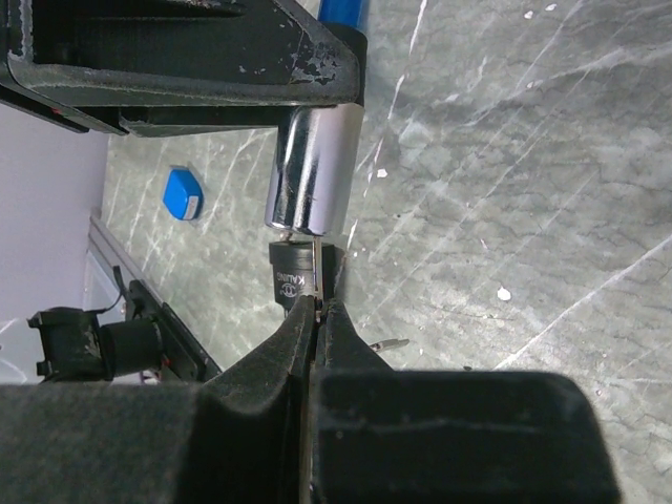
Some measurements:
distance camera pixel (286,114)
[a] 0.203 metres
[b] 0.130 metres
[b]
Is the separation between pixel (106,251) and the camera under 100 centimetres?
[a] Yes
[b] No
[a]
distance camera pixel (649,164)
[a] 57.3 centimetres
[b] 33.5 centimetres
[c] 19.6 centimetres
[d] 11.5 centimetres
[c]
